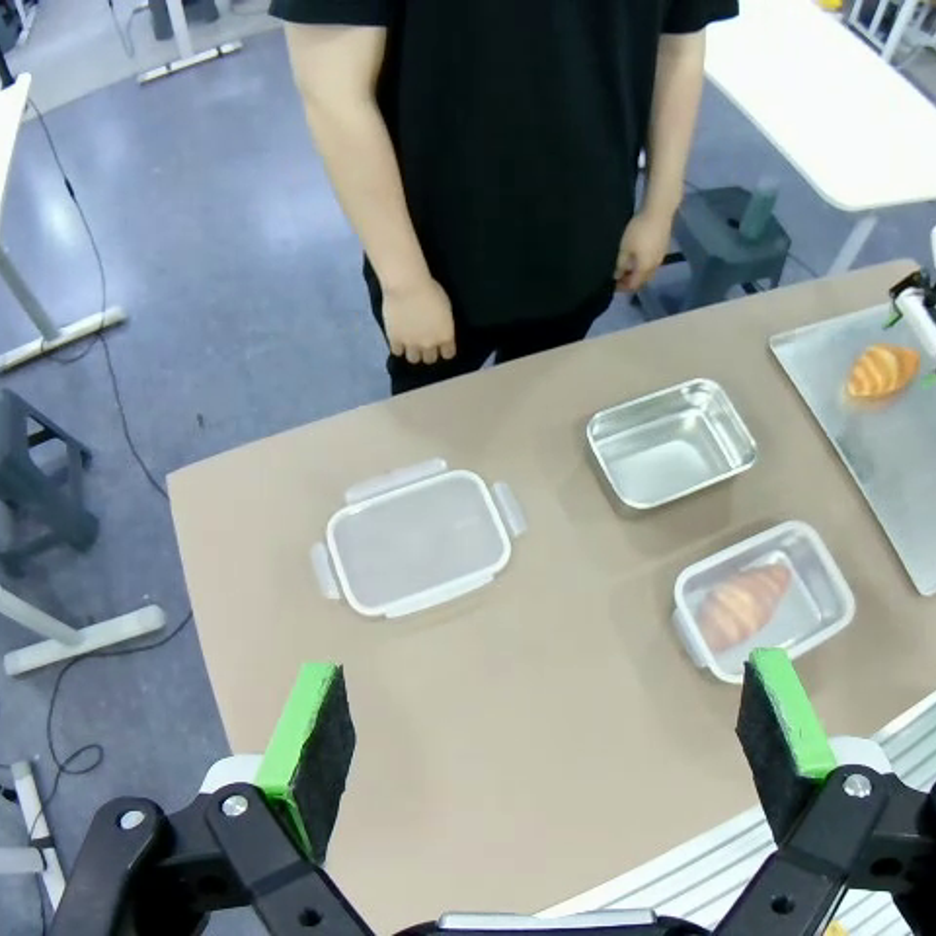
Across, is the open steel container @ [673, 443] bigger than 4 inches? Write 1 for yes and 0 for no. 1
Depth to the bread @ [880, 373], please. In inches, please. 35.2
